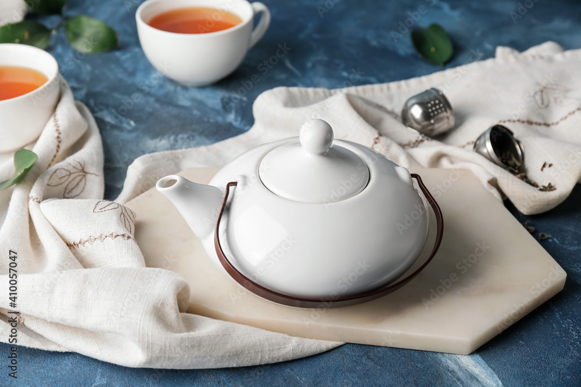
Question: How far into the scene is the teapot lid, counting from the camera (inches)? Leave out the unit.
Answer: 19.4

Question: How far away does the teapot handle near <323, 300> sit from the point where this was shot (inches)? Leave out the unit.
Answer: 19.3

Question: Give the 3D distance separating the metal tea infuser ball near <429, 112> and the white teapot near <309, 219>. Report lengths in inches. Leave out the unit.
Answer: 9.5

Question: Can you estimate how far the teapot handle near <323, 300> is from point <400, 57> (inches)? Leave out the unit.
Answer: 16.4

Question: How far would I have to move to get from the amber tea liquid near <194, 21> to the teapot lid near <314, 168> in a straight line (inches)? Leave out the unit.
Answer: 12.9

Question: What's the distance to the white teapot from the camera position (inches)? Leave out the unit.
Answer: 19.0

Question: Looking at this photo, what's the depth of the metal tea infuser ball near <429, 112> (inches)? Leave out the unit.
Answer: 26.8

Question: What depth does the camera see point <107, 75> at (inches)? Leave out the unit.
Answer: 31.5

